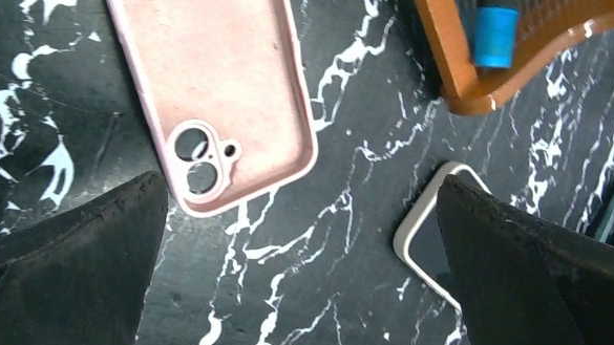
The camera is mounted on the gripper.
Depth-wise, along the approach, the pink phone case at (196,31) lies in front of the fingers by 78mm.
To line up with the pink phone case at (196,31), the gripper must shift left.
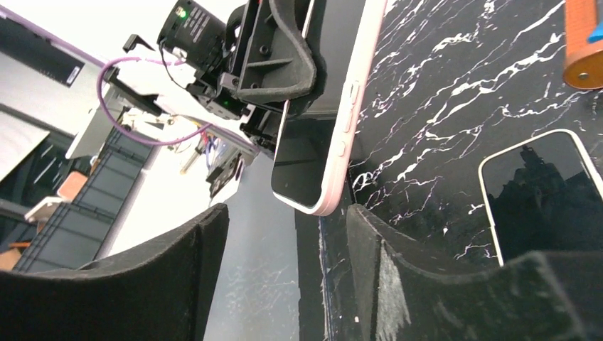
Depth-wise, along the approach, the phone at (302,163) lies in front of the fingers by 36mm.
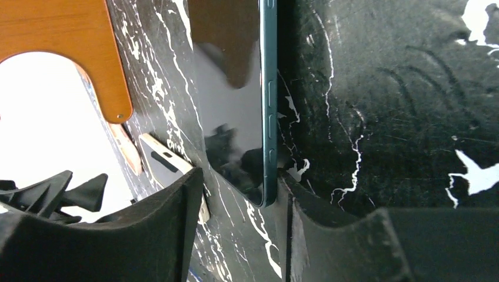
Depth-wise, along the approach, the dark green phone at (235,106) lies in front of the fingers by 13mm.
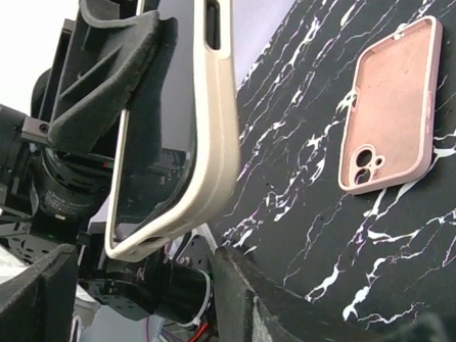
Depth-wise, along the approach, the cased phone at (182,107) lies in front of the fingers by 16mm.
